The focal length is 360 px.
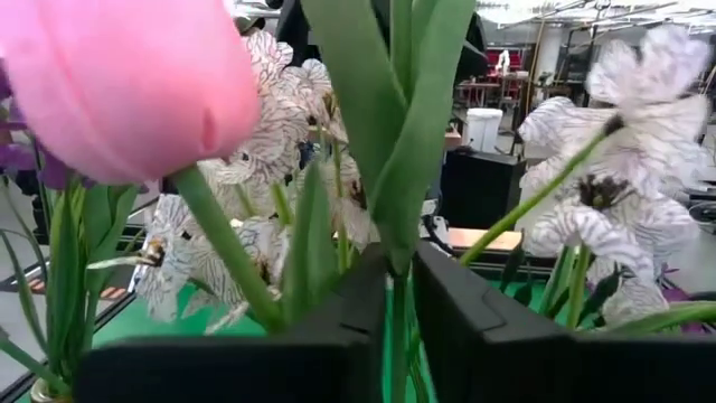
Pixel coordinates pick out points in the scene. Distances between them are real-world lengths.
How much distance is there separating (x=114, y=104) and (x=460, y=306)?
0.250 ft

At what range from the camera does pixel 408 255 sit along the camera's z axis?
9.9 centimetres

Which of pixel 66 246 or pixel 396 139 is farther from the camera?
pixel 66 246

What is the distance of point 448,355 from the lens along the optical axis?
75 millimetres

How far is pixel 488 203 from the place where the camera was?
2.603 metres

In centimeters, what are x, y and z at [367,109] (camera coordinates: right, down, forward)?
(0.3, -2.2, 9.1)

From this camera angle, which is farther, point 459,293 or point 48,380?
point 48,380

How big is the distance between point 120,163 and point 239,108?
0.028m

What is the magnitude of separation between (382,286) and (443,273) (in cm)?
1.6

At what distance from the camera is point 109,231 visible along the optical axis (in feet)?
0.678

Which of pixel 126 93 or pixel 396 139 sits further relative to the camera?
pixel 396 139

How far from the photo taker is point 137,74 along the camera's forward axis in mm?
68

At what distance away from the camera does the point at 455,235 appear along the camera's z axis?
73.9cm

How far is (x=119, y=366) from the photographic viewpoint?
3.4cm

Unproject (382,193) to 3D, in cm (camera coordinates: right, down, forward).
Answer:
(0.7, -0.2, 9.6)

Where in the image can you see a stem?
(398, 325)

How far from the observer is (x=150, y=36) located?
0.068 metres
